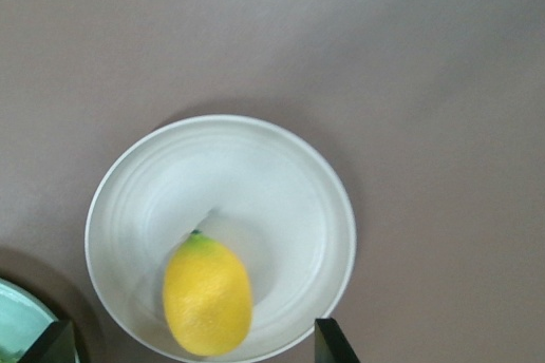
the lemon located at (207, 293) span across ... 6.4 cm
